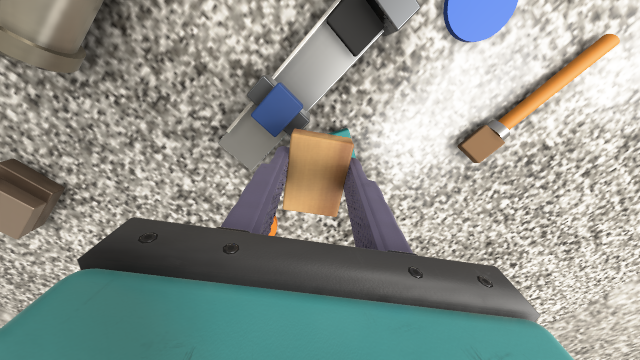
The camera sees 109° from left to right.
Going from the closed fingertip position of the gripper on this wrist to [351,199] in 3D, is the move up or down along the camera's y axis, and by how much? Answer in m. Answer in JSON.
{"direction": "down", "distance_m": 0.028}

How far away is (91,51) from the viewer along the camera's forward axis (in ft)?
0.772

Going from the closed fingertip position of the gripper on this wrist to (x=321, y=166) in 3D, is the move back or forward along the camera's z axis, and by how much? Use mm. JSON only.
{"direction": "back", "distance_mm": 21}

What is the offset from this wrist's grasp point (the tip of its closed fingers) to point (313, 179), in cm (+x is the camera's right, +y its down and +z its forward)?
(-0.3, 1.3, -1.6)

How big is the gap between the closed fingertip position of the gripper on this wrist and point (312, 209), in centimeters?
4.0

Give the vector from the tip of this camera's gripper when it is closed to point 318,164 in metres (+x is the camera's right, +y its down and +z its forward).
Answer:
(0.001, 0.001, -0.021)

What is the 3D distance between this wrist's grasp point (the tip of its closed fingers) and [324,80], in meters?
0.095

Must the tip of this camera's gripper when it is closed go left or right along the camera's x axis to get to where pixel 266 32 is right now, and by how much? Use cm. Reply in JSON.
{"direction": "left", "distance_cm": 5.2}

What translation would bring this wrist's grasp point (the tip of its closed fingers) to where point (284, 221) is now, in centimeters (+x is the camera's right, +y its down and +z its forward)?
(-4.9, 7.4, 12.4)

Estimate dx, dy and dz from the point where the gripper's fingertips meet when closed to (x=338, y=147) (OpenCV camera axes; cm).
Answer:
(1.7, -1.2, -2.7)

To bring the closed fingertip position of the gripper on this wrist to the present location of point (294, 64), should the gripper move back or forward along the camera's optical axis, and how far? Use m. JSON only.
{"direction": "forward", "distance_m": 0.024}

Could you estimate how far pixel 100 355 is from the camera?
1.61 inches

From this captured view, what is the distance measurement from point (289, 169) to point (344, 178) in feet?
0.151

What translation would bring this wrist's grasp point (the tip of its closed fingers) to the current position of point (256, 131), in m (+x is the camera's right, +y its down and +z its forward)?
(-0.069, -0.041, 0.051)

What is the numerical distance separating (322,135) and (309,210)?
0.219 feet

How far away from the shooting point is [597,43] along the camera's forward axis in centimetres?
23.6

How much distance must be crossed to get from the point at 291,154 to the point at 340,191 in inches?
2.05

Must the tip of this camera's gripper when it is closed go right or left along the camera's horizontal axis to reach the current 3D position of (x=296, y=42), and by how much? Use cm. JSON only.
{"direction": "left", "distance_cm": 2.2}

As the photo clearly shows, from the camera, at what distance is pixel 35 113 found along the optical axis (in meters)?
0.259

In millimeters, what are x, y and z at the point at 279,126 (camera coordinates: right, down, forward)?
(-38, -50, 214)
